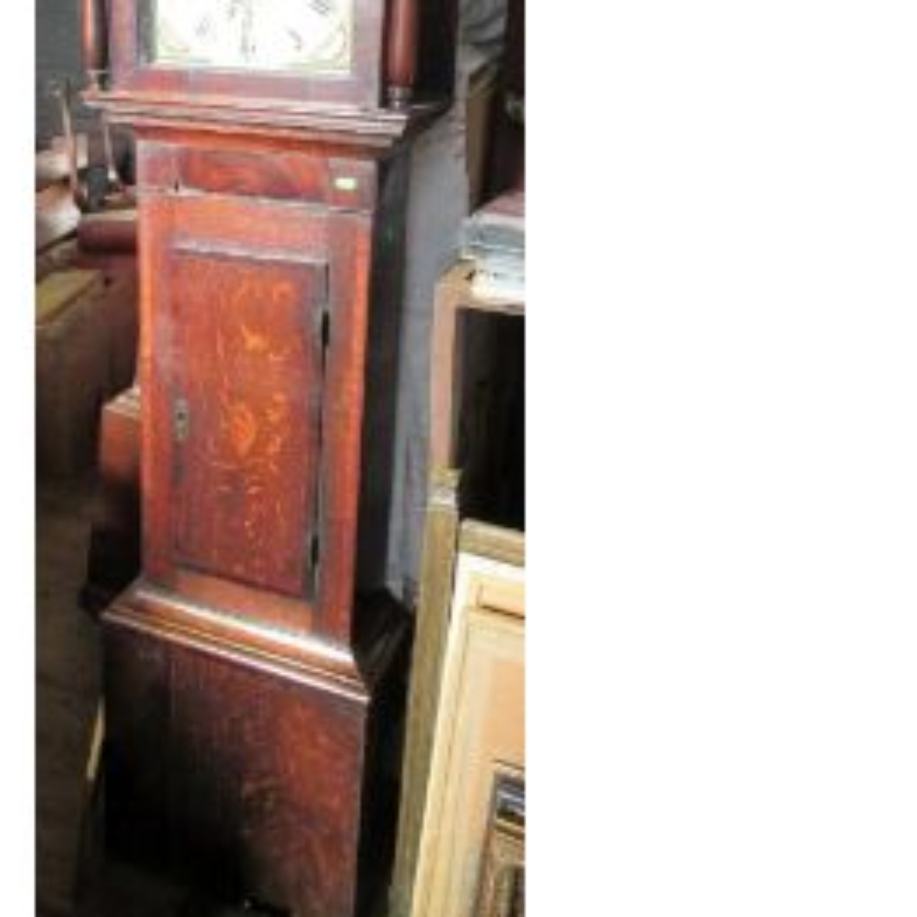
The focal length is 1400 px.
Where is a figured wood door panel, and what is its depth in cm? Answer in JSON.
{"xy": [246, 411], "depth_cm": 197.0}
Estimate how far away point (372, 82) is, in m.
1.745
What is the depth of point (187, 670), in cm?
210.0
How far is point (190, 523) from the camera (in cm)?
206.4
